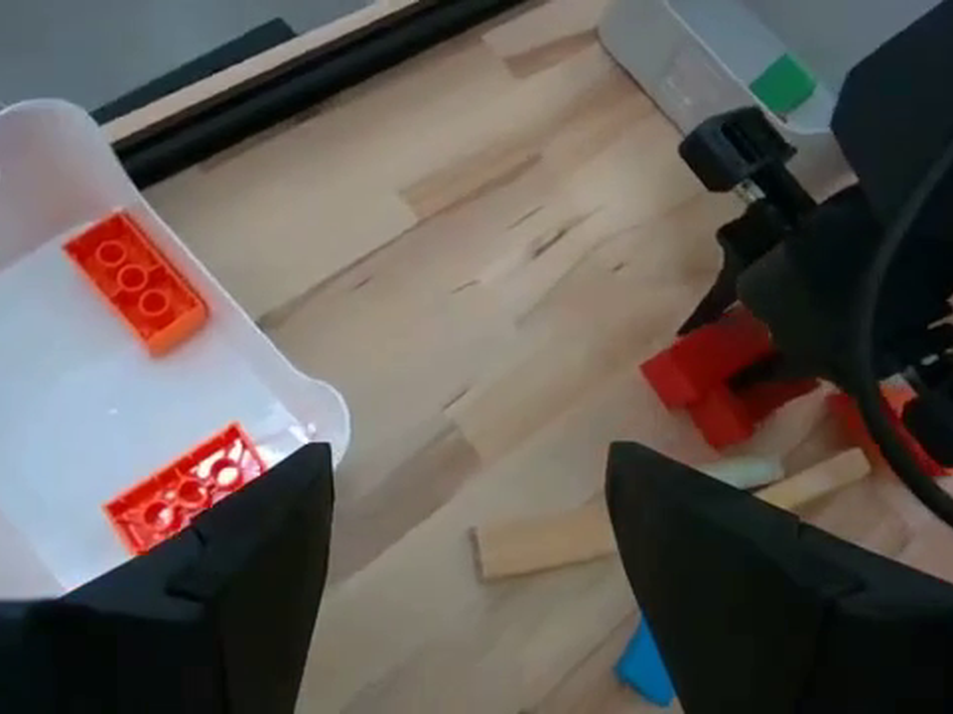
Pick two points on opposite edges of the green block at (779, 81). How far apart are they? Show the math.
Real size ≈ 3.4 cm
Edges: (767, 69), (802, 104)
Size in the image = √((802 - 767)² + (104 - 69)²) = 49 px
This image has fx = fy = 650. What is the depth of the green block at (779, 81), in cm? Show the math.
Depth = focal length · real size / size in the image = 650 · 3.4 / 49 = 45.1 cm
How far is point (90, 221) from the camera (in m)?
0.313
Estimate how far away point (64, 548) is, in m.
0.280
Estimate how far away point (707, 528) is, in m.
0.076
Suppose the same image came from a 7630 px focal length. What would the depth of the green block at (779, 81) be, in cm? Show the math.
Depth = focal length · real size / size in the image = 7630 · 3.4 / 49 = 529.4 cm
